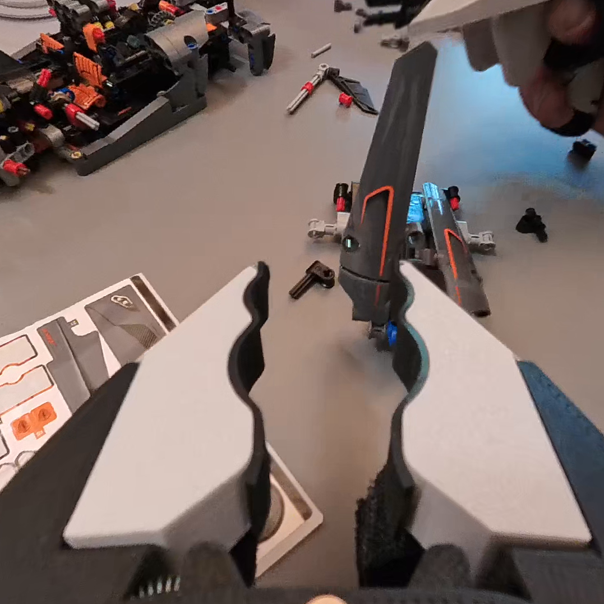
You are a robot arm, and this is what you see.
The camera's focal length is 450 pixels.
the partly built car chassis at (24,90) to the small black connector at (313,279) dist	18.8 centimetres
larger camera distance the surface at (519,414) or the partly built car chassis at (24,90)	The partly built car chassis at (24,90)
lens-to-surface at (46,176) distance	27.7 centimetres
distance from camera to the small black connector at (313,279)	23.4 centimetres
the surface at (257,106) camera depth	32.8 centimetres
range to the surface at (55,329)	21.7 centimetres
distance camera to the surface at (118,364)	20.7 centimetres
